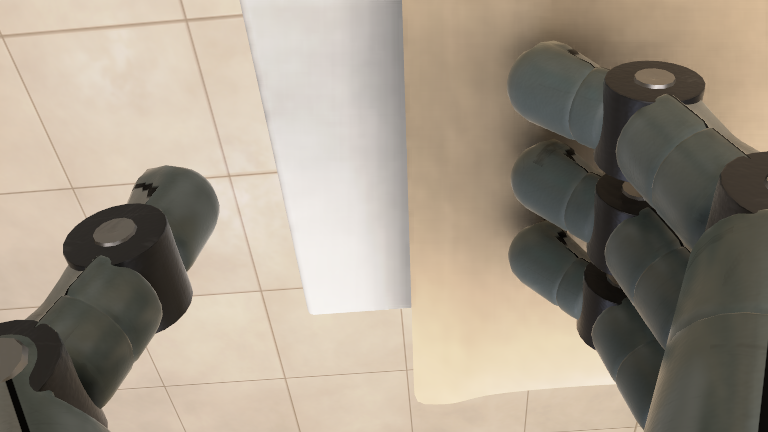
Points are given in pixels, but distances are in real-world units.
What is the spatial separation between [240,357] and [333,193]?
143.2 centimetres

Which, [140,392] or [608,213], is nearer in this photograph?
[608,213]

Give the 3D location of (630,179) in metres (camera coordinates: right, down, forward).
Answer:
(0.034, -0.005, 0.089)

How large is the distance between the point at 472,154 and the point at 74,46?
1.079 meters

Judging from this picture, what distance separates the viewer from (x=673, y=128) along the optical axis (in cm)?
8.1

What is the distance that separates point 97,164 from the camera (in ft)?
3.861

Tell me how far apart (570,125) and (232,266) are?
129.1 cm

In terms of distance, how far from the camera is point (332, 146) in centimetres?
15.3

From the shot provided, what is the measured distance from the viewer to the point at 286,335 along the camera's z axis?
1.469 meters

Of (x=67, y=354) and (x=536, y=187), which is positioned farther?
(x=536, y=187)

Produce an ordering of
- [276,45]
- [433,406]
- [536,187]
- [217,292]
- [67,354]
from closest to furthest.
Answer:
[67,354], [536,187], [276,45], [217,292], [433,406]

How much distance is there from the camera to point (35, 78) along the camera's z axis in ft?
3.513

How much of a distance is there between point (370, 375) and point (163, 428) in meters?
0.586

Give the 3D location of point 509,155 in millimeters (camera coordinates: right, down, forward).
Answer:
(25, -12, 128)

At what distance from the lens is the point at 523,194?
116 mm

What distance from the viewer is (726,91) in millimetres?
113

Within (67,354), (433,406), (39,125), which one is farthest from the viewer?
(433,406)

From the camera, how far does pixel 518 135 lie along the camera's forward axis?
0.409ft

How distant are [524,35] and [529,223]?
4.3cm

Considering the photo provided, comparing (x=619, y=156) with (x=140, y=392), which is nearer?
(x=619, y=156)

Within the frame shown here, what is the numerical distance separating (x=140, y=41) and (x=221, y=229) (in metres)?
0.399

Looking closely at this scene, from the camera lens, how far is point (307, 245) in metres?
0.172

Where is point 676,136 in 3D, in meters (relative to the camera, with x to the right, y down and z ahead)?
(0.037, -0.010, 0.080)
